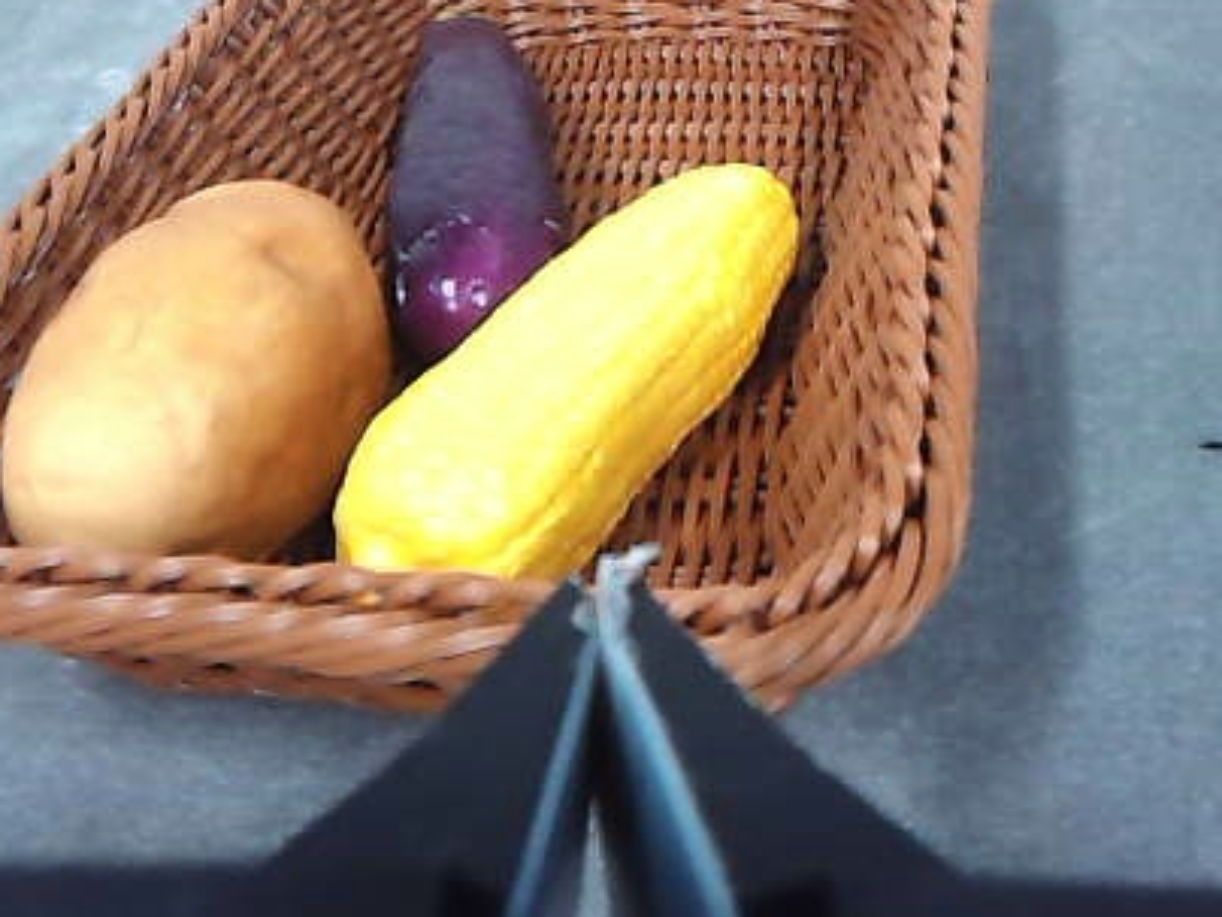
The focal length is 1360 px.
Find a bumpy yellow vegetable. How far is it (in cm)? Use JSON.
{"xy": [509, 461], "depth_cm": 22.5}
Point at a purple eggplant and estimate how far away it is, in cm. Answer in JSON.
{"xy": [476, 195], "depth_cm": 28.7}
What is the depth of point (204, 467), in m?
0.23
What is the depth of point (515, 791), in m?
0.09
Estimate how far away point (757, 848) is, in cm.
8.1
